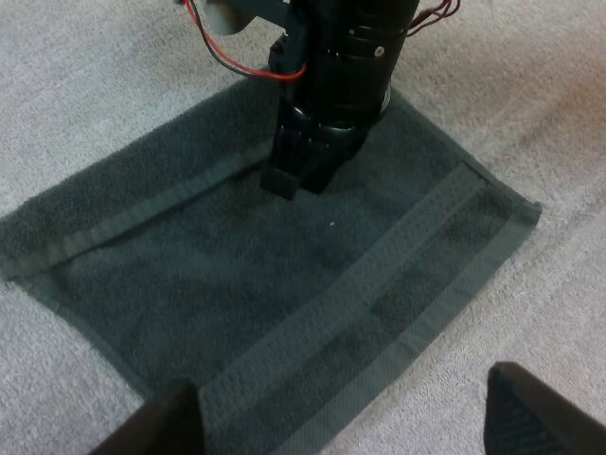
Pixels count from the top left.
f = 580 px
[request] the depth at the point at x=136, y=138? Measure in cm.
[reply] 38.3 cm.
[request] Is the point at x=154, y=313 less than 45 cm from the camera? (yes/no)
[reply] Yes.
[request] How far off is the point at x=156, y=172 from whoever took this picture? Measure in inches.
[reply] 14.8 in.
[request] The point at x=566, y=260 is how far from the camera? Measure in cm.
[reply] 40.1 cm.
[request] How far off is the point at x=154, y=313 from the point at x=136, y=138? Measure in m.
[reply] 0.119 m.
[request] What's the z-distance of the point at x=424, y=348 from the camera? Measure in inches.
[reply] 14.3 in.
